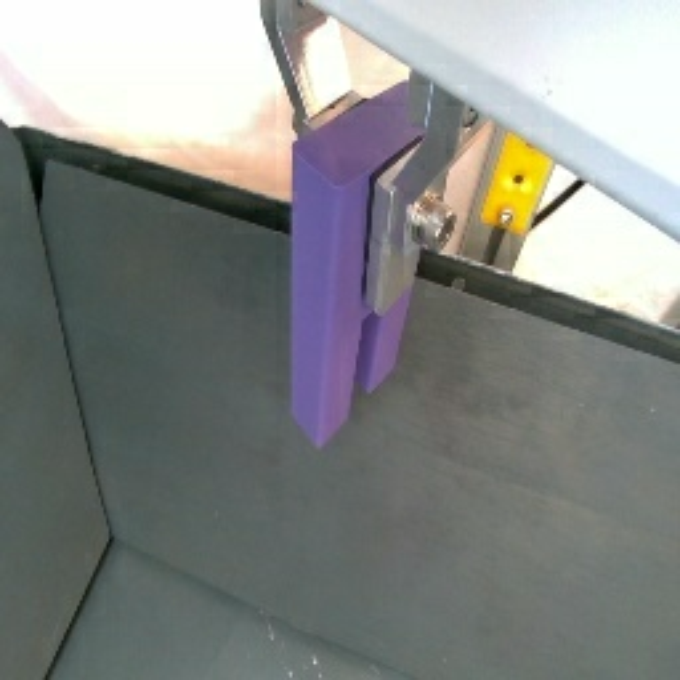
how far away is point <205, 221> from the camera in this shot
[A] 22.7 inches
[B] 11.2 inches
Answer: [B] 11.2 inches
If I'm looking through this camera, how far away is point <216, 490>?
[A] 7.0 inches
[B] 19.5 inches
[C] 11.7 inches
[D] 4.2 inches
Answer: [C] 11.7 inches
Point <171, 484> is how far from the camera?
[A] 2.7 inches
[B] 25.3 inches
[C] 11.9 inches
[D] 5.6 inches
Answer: [C] 11.9 inches
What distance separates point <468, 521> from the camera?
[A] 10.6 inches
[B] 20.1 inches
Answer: [A] 10.6 inches
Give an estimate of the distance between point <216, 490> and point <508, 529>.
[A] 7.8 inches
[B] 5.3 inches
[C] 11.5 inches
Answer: [A] 7.8 inches
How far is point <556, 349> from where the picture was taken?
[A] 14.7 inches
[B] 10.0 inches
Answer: [B] 10.0 inches
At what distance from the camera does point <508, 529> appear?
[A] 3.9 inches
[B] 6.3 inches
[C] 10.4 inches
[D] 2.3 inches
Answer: [C] 10.4 inches
